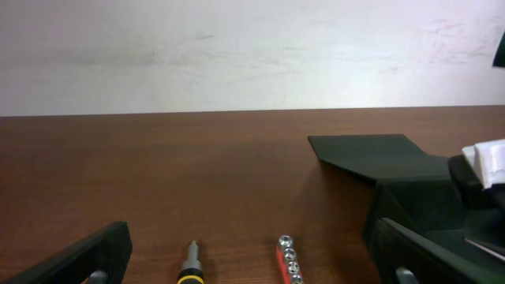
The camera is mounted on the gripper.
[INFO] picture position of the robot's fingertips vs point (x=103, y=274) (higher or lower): higher
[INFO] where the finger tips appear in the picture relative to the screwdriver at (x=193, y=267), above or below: above
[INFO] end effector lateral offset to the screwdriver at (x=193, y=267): left by 57 mm
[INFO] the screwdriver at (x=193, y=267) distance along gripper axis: 98 mm
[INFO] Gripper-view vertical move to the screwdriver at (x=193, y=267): down
